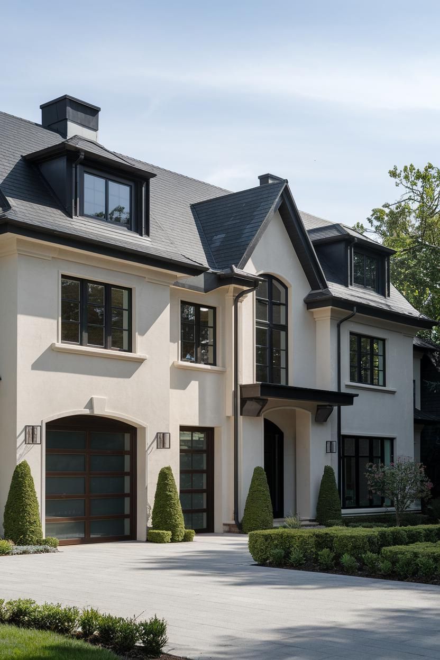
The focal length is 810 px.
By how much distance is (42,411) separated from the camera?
653 inches

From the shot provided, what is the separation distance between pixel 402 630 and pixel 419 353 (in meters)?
25.6

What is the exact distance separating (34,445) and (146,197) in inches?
270

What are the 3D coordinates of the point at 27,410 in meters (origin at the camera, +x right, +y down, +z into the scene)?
(-3.85, 1.60, 16.28)

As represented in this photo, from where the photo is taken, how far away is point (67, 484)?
17438 mm

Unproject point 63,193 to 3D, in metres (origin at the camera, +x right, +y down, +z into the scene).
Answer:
(-3.48, -3.03, 18.11)

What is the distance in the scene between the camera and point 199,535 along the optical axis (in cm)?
2039

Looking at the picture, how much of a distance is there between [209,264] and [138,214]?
3120 mm

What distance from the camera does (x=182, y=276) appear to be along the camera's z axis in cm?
2006

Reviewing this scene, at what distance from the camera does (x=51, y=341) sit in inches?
666

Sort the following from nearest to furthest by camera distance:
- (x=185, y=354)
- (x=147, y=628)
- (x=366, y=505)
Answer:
(x=147, y=628) → (x=185, y=354) → (x=366, y=505)

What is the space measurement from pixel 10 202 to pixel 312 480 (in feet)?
39.5

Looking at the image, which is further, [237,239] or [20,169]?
[237,239]

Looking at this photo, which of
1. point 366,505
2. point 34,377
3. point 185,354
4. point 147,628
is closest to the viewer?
point 147,628

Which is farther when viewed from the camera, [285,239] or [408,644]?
[285,239]

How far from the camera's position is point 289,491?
945 inches

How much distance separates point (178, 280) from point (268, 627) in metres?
12.9

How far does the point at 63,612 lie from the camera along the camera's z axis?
771 cm

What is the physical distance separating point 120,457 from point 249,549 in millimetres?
5445

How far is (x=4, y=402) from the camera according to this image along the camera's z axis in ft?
53.6

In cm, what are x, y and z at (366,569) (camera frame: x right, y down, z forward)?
(228, 372, 1265)

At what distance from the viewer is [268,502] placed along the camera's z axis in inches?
824

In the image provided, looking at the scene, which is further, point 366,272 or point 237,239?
point 366,272
